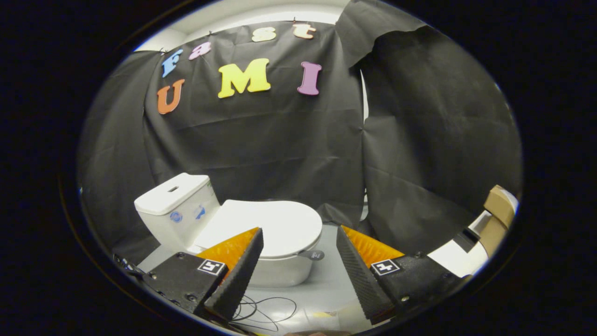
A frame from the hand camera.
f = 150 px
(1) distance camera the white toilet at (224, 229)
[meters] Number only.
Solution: 0.459
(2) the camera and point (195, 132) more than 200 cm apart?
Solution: No.
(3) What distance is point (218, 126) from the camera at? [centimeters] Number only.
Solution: 93.1
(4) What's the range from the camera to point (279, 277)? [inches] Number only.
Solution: 16.6
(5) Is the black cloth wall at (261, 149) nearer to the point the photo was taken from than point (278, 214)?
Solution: No.
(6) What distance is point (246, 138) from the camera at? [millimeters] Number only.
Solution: 1005
